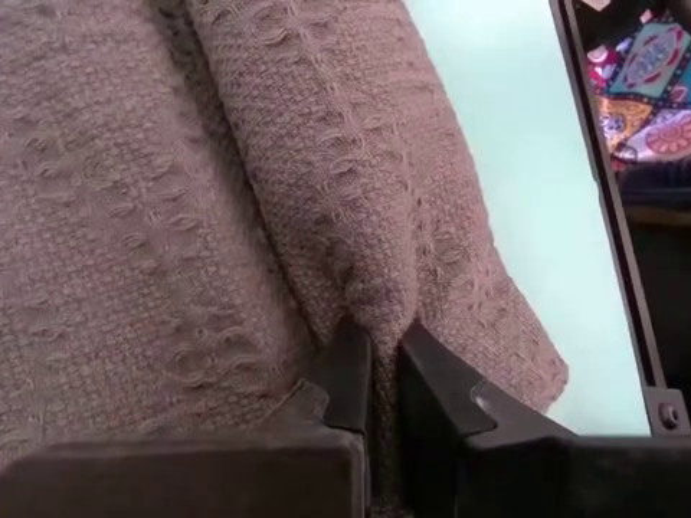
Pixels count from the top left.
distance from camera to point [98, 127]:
114mm.
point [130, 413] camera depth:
106mm.
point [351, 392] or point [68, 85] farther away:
Point [68, 85].
